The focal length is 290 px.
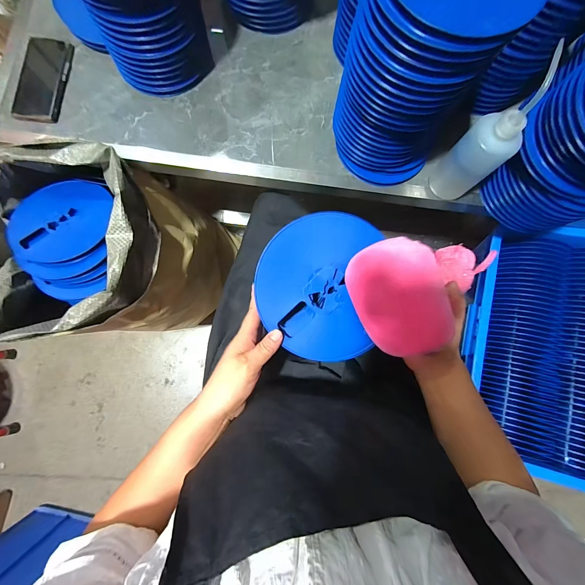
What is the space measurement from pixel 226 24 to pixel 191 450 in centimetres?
73.9

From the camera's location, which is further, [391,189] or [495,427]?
[391,189]

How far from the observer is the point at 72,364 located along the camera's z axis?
0.860m

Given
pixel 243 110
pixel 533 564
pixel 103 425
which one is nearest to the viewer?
pixel 533 564

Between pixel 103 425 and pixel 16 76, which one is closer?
pixel 16 76

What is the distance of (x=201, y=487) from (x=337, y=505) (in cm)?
12.0

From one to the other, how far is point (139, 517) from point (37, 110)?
2.160 ft

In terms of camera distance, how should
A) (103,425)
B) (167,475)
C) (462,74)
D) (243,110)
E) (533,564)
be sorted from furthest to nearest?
(103,425), (243,110), (462,74), (167,475), (533,564)

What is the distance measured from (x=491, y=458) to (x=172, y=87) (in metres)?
0.744

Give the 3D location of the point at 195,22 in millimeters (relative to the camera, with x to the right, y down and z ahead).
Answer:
(-163, -452, 482)

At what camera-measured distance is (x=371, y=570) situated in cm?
18.9

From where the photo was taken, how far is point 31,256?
0.486m

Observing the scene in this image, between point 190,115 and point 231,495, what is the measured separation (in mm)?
594

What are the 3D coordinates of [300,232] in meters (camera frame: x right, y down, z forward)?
(0.009, -0.069, 0.335)

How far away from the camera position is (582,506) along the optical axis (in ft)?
2.837

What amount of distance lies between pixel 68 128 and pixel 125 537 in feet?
2.026

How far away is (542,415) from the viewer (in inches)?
22.60

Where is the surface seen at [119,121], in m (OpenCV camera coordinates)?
(-0.317, -0.314, 0.528)

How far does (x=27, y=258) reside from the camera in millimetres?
483

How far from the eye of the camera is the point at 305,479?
21.7 cm

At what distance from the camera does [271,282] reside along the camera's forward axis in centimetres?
34.2

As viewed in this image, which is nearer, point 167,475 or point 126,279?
point 167,475

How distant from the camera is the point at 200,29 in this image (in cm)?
50.5
